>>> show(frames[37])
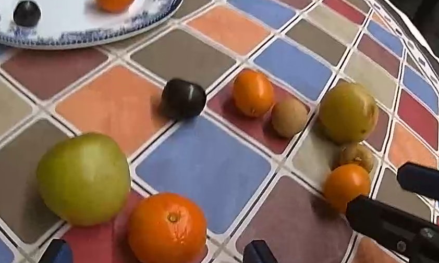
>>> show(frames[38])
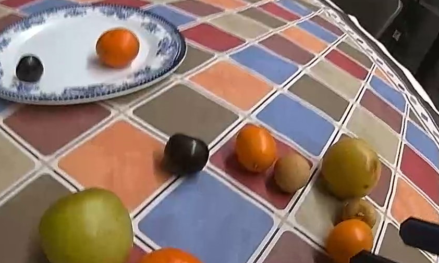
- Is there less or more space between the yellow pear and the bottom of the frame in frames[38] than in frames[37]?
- less
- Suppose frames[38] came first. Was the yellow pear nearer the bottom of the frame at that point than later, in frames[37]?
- yes
